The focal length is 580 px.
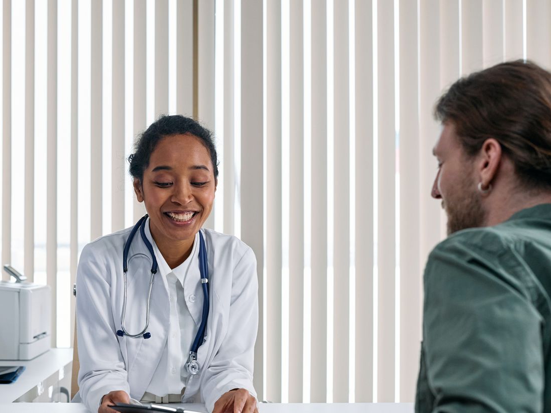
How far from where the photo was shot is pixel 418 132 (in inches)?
112

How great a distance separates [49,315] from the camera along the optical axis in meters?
2.50

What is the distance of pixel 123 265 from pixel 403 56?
180cm

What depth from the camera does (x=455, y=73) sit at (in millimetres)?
2864

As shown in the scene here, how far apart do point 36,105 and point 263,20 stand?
117 cm

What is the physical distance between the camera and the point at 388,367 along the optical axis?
9.30 feet

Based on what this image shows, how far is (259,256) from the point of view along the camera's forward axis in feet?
9.20

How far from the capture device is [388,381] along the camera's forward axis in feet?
9.30

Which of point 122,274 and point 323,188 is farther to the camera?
point 323,188

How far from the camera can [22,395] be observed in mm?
1758

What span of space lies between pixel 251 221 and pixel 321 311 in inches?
21.5

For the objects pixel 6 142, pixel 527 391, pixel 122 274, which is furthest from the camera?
pixel 6 142

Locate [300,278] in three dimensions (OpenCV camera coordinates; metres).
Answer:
(0.12, 0.35, 2.80)

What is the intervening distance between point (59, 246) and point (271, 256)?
1.02m

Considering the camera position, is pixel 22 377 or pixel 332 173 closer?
pixel 22 377

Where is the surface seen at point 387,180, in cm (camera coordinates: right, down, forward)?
(54, -12, 284)

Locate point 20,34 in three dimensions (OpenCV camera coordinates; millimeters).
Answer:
(-1229, -828, 2784)

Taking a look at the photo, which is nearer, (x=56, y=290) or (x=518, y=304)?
(x=518, y=304)

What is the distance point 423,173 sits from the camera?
2848 millimetres

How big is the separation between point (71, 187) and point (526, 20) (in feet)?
7.71

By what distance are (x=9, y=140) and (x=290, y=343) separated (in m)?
1.66

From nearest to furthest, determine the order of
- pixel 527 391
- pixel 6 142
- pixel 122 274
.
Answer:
1. pixel 527 391
2. pixel 122 274
3. pixel 6 142

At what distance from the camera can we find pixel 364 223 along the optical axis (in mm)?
2820
